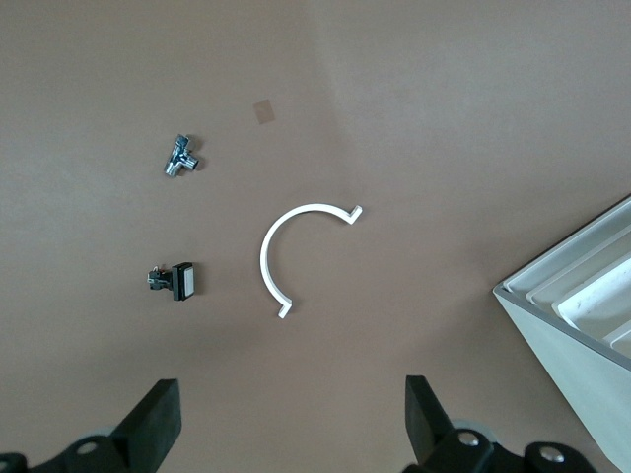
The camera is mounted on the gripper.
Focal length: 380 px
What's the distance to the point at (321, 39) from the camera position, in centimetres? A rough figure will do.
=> 53 cm.
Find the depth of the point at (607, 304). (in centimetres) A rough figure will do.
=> Somewhere near 43 cm.
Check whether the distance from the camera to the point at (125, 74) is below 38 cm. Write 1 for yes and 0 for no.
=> 0
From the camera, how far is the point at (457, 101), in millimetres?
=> 542 mm or so.
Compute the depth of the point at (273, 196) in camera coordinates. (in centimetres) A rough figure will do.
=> Looks like 55 cm.
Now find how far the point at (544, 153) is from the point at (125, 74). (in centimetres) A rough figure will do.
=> They're about 61 cm apart.
